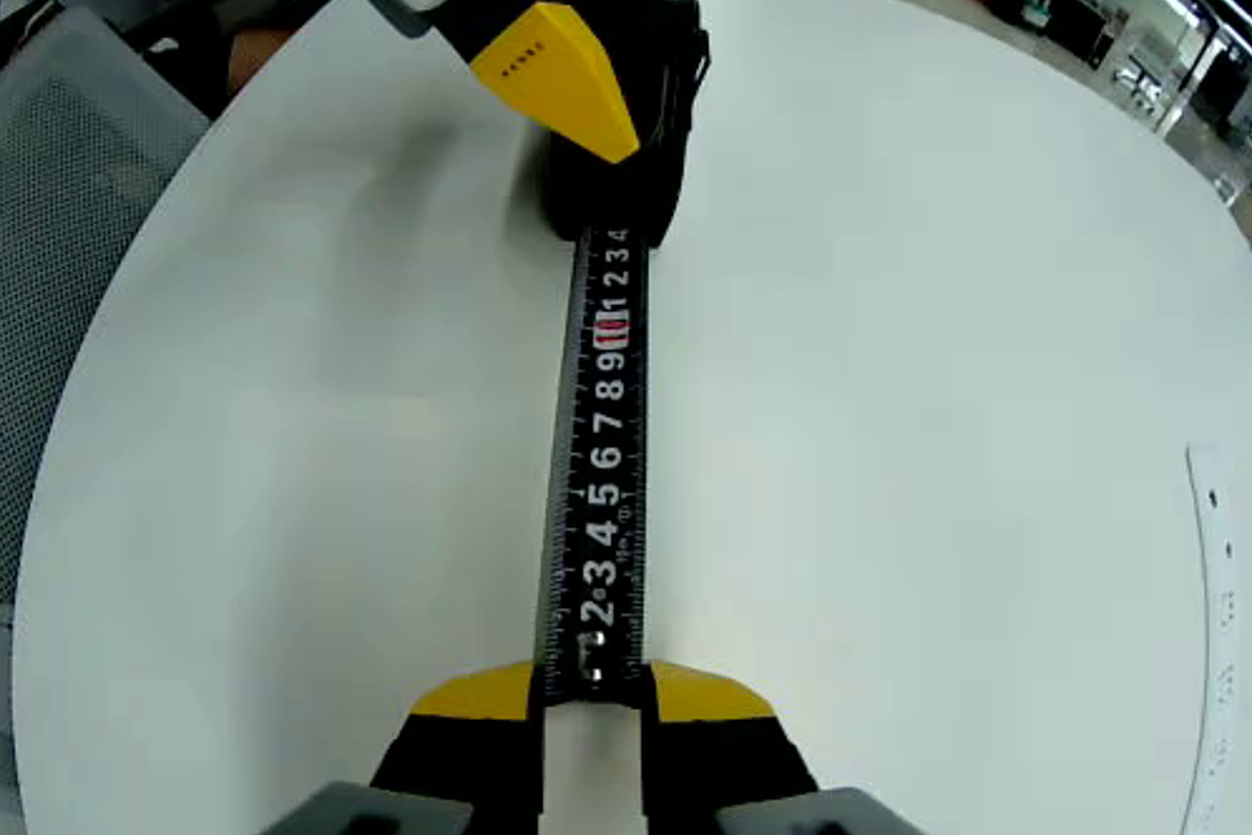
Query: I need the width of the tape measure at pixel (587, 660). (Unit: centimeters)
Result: 2.3
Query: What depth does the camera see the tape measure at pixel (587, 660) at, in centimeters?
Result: 11.3
